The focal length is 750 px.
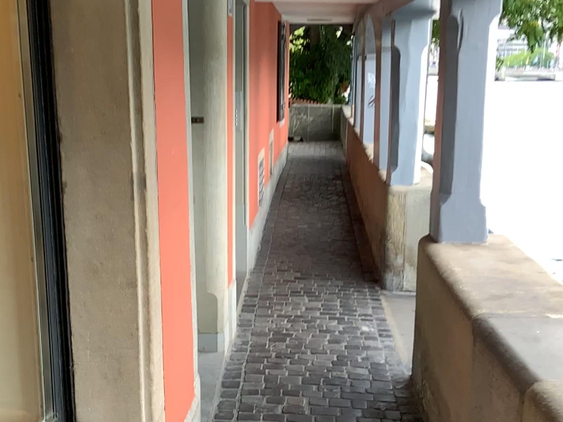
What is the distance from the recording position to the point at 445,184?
3469 millimetres

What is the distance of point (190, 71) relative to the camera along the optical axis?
3.14 meters

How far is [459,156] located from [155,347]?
1921mm

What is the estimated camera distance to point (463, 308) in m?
2.59

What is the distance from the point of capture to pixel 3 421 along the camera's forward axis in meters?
2.10

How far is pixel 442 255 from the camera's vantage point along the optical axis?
3288mm

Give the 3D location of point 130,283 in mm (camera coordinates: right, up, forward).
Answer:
(-390, -187, 1922)

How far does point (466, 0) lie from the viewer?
3253 millimetres

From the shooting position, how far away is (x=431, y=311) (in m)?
3.23

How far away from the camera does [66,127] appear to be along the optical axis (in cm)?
186

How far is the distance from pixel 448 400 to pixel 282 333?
187 centimetres

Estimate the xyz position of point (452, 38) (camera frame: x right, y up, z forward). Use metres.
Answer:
(0.74, 0.74, 3.35)

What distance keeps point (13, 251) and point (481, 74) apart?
86.9 inches

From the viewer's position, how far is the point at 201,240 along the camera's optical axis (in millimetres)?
3529

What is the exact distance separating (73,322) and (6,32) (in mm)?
754

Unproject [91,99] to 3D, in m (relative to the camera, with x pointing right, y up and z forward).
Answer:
(-0.47, 0.27, 1.84)

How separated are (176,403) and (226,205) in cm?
194
